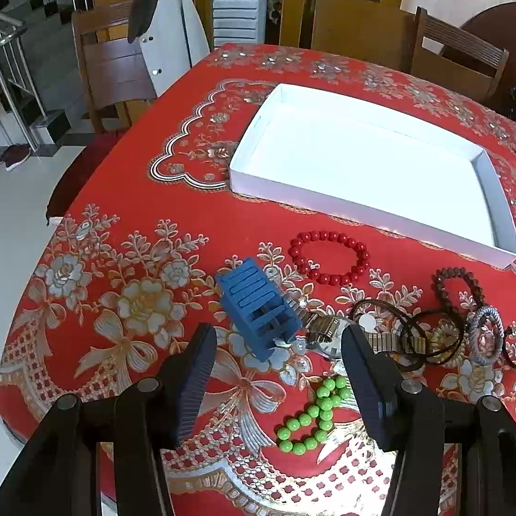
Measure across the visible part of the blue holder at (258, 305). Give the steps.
True size ≈ 5.9 cm
Opposite edges: (227, 270), (281, 341)
Size in pixels = √((281 - 227)² + (341 - 270)²) = 89 px
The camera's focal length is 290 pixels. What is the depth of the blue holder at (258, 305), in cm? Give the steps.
Depth = focal length × true size / size in pixels = 290 × 5.9 / 89 = 19.2 cm
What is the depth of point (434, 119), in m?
0.425
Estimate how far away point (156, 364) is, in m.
0.200
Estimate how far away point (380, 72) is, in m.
0.514
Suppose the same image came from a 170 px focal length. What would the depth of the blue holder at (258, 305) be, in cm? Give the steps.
Depth = focal length × true size / size in pixels = 170 × 5.9 / 89 = 11.3 cm
